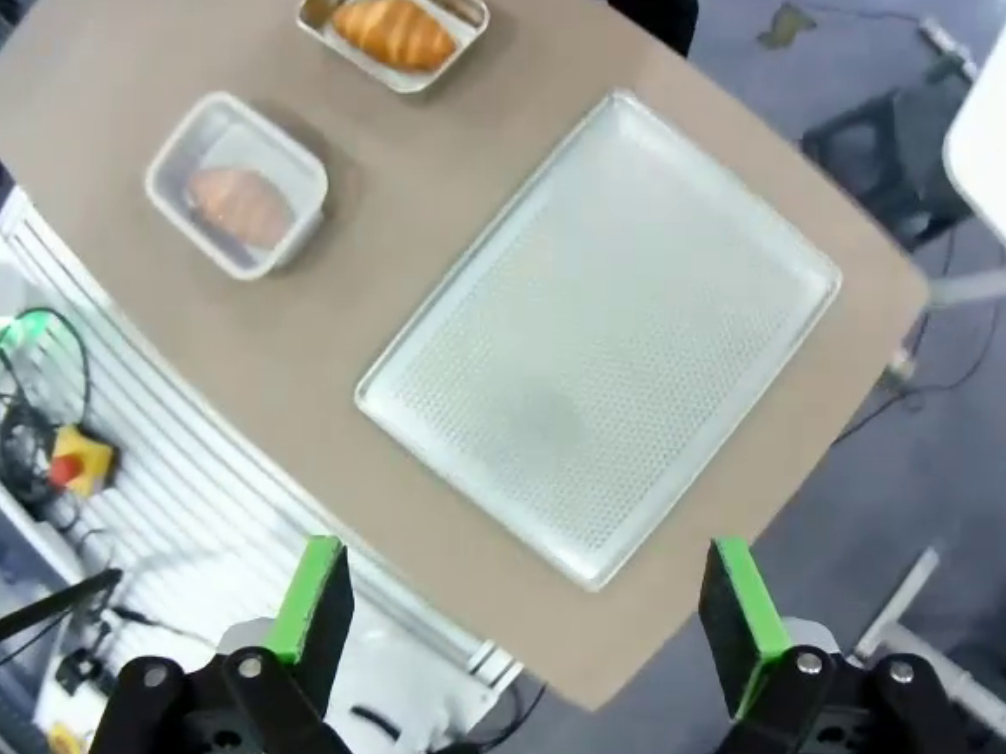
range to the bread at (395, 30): 55.5 cm
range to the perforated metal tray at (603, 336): 59.8 cm
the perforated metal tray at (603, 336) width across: 41.0 cm
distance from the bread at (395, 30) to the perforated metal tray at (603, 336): 36.8 cm
